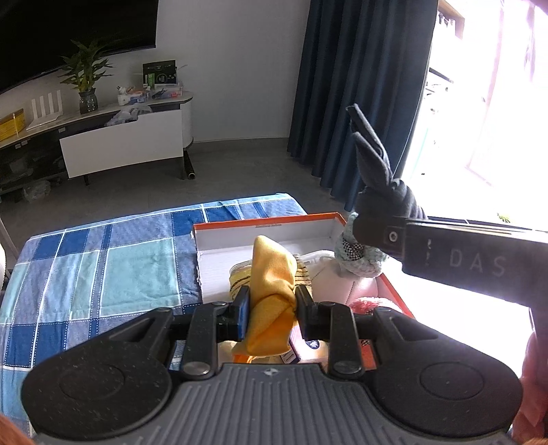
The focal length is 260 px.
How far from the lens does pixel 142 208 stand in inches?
42.20

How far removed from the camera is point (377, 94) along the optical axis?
0.850 m

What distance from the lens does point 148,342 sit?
0.068m

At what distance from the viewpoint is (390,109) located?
0.839 metres

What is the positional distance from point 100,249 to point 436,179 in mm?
2173

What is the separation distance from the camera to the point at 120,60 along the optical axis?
37.92 inches

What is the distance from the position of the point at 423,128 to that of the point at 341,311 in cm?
127.6

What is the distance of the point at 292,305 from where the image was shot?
12.6 cm

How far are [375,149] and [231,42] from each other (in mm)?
1511

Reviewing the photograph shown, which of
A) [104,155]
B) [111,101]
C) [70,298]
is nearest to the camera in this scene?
[70,298]

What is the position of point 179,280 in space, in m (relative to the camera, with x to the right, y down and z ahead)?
(-0.125, 0.061, 0.319)

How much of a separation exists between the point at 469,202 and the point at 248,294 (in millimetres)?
2072

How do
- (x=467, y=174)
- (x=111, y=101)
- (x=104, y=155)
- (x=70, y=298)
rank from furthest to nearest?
1. (x=467, y=174)
2. (x=111, y=101)
3. (x=104, y=155)
4. (x=70, y=298)

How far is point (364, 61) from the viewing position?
86.6 cm

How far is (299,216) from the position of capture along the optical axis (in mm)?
385

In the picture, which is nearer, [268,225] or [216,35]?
[268,225]

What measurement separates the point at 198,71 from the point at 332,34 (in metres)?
0.777

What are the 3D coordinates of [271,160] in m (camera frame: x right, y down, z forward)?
(-0.012, -0.466, 1.561)

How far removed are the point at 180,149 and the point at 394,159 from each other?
0.927m

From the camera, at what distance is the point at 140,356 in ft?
0.194

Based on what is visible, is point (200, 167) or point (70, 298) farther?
point (200, 167)

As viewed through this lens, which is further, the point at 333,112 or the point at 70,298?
the point at 333,112

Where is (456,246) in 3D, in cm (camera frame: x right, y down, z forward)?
(5.5, 0.4, 6.3)
